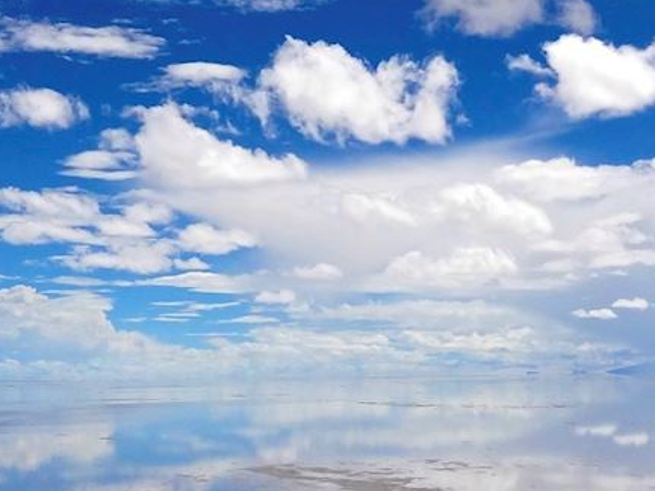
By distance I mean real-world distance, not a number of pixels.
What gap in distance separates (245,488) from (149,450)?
37.3 feet

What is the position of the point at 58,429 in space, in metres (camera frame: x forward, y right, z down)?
(46.41, -13.77, 9.46)

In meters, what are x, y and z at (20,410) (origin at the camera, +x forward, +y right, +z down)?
(70.58, -23.94, 12.89)

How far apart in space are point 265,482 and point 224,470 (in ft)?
10.1

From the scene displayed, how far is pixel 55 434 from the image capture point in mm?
42999

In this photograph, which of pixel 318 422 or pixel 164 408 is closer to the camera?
pixel 318 422

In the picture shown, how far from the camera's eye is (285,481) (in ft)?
87.2

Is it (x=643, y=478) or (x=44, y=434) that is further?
(x=44, y=434)

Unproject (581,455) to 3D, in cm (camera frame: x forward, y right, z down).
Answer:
(3575, 962, 801)

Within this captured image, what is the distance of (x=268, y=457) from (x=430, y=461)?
5867 mm

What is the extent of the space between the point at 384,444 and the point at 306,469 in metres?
10.1

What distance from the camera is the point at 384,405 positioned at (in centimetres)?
7966

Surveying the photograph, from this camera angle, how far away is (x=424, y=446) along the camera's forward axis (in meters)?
38.6

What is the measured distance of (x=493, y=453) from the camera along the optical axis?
118 feet

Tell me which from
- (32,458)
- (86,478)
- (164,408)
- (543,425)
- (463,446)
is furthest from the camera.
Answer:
(164,408)

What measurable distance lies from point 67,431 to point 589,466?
25.6 metres

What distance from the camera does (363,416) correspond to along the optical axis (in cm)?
6253

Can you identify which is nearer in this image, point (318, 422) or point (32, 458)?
point (32, 458)

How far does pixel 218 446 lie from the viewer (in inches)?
1482

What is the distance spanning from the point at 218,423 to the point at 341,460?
830 inches

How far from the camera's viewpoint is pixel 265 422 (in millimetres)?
54342

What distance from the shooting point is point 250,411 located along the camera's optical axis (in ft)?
221

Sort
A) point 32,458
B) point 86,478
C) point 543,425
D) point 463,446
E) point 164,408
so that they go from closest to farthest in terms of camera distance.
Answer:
point 86,478, point 32,458, point 463,446, point 543,425, point 164,408
